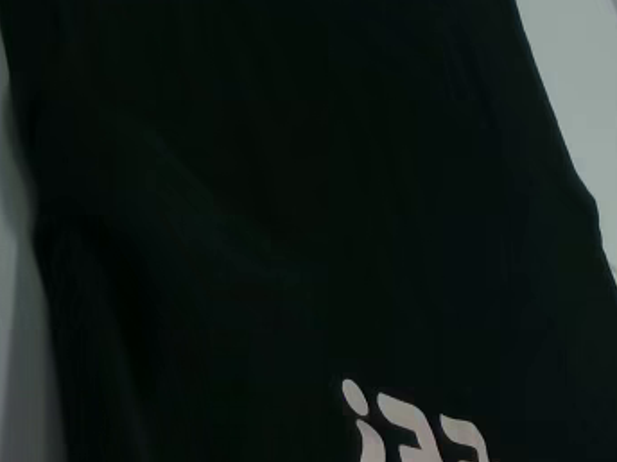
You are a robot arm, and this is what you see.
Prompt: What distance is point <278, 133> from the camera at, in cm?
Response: Somewhere near 41.0 cm.

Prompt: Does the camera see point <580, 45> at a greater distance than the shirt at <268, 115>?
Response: yes

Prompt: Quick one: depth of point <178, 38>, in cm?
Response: It's 37.8 cm away.

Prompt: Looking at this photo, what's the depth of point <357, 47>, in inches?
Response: It's about 20.3 in away.

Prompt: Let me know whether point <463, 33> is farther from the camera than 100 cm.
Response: no

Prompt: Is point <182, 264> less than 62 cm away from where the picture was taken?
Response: yes

